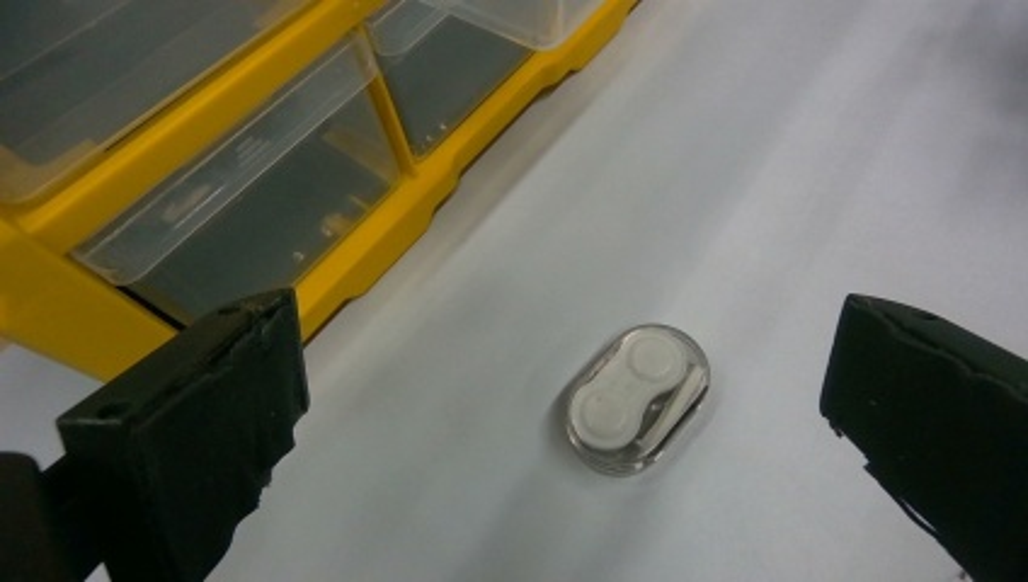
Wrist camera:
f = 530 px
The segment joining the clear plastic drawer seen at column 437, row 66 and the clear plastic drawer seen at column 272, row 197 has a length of 10 cm.
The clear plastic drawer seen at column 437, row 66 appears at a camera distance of 24 cm.
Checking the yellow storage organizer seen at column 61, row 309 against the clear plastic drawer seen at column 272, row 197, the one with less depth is the yellow storage organizer.
